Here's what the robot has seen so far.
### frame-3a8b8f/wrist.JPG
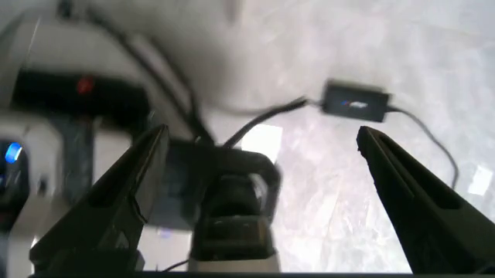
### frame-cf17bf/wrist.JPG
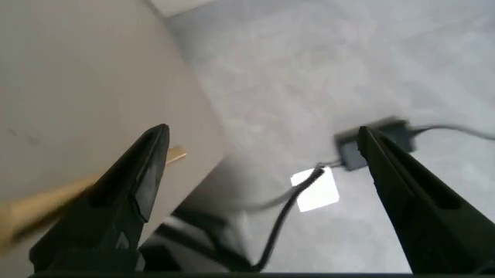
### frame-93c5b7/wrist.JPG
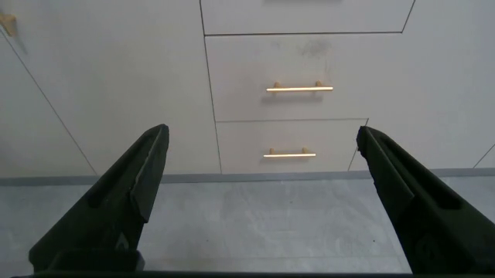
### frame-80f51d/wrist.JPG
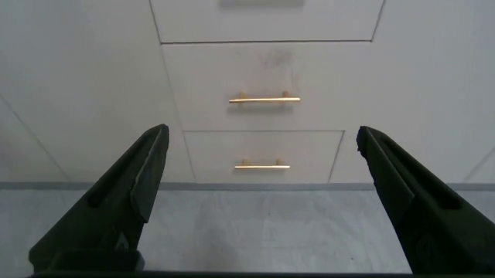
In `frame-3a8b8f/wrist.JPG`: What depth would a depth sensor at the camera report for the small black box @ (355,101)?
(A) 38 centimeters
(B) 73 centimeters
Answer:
B
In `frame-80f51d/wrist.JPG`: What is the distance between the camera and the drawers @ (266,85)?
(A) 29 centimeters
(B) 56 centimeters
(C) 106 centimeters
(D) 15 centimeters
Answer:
B
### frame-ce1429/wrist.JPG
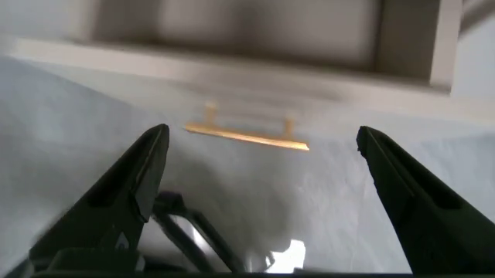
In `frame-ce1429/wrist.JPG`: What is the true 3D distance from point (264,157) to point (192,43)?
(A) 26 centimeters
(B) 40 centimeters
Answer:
B
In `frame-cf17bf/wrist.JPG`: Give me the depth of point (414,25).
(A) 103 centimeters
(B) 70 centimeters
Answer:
B
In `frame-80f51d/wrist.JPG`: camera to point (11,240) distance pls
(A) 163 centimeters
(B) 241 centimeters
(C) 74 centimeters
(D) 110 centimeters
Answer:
C
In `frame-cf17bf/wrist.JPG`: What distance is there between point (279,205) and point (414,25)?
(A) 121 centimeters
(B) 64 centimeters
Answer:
B
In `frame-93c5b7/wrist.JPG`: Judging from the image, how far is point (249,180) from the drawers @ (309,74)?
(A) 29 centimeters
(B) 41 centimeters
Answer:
B
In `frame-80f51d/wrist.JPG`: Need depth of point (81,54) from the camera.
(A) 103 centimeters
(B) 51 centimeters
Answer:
B
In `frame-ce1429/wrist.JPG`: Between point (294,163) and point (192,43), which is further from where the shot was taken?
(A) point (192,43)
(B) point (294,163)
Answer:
B
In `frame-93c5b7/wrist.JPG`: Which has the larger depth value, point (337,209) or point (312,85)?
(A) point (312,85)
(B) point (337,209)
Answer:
B
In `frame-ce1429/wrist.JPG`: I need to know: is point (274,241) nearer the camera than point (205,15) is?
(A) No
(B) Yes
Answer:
A
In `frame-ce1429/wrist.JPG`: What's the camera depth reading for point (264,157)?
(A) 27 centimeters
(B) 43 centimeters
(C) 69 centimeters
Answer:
C
